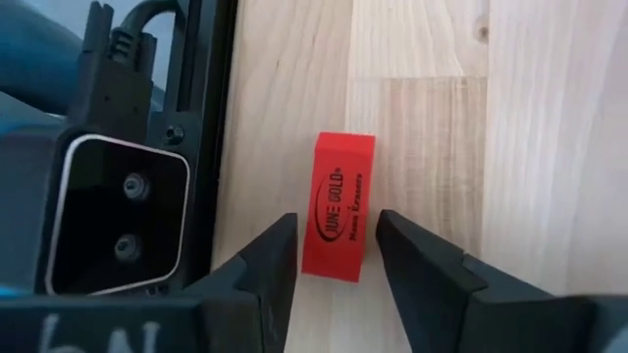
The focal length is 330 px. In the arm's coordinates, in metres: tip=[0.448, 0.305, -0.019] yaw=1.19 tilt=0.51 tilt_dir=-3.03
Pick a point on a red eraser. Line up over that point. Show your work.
Red eraser: pixel (340, 207)
Where the gripper would land: (344, 232)
Offset right in the image ≈ 0.001 m
Offset up in the image ≈ 0.009 m
Image right, in the arm's axes = (cos(yaw), sin(yaw)) = (cos(1.19), sin(1.19)) = (0.372, 0.928)
Image up, in the arm's axes = (-sin(yaw), cos(yaw)) = (-0.928, 0.372)
Move = offset right × image right + offset up × image up = 0.001 × (0.372, 0.928) + 0.009 × (-0.928, 0.372) = (-0.008, 0.004) m
Goal = tip + move = (0.448, 0.305) + (-0.008, 0.004) = (0.440, 0.309) m
Distance to move = √((-0.008)² + 0.004²) = 0.009 m
Lined up before moving (within 0.02 m)? 0.009 < 0.02, so yes
